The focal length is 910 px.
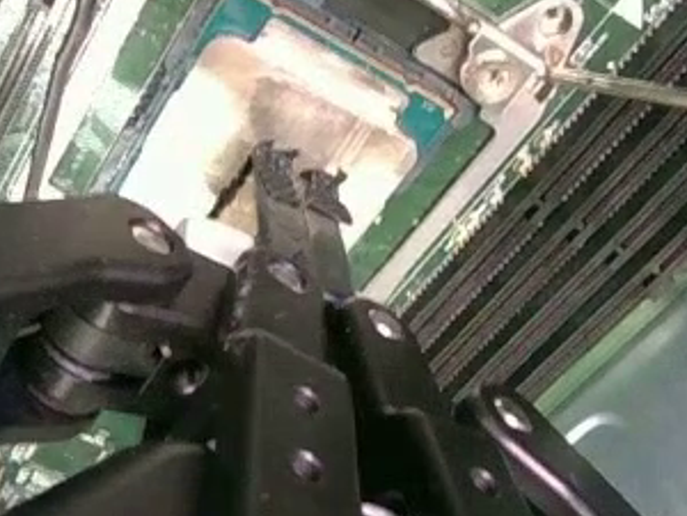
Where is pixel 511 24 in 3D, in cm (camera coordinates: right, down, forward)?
(2.8, -3.9, 15.8)

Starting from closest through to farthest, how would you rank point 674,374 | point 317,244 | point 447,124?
point 317,244 → point 447,124 → point 674,374

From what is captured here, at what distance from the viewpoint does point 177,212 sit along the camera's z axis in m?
0.165

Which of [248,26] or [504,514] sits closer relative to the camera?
[504,514]

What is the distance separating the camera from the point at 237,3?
5.80 inches

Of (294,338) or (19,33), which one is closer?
(294,338)

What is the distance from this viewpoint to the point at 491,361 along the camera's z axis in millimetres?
200

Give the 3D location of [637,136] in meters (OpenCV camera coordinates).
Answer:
(0.052, -0.022, 0.171)

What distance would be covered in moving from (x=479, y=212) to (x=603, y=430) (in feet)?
0.190

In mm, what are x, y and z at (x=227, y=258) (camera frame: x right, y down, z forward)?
(-19, 0, 146)

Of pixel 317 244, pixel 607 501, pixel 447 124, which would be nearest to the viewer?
pixel 607 501

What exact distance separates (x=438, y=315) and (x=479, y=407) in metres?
0.071

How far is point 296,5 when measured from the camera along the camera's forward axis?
0.150 meters

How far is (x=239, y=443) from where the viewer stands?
8.1 centimetres

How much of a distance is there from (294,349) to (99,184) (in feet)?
0.261

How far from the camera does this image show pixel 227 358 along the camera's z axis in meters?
0.097

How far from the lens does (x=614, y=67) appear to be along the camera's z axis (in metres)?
0.166

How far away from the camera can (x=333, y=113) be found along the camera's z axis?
156 mm

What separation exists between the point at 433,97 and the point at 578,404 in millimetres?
84

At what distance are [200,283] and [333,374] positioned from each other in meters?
0.028

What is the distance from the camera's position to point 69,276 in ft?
0.316

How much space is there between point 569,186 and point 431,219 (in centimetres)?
2.5

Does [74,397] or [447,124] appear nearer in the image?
[74,397]
